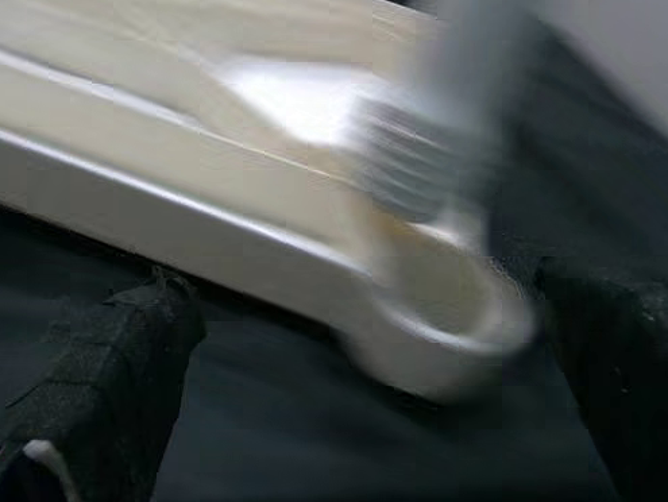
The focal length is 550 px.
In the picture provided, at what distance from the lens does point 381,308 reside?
17.5 cm

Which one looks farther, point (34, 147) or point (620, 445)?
point (34, 147)

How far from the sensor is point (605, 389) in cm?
8.2

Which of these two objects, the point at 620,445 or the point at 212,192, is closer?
the point at 620,445

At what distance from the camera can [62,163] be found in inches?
7.01

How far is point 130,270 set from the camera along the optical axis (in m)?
0.193

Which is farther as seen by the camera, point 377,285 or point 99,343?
point 377,285

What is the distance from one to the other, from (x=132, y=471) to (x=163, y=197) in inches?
4.61

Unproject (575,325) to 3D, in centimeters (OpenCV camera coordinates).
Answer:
(3.9, 1.2, 9.1)

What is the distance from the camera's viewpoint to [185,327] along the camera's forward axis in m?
0.094

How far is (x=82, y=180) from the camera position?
0.180 m

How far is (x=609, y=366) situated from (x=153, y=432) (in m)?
0.067

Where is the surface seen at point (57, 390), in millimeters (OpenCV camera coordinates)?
(-32, 16, 64)

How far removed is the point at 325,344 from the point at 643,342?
0.131 meters

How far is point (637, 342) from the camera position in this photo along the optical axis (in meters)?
0.075

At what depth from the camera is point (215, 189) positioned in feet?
0.594

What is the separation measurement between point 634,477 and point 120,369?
0.070 meters

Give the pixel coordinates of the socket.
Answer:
[451, 301]
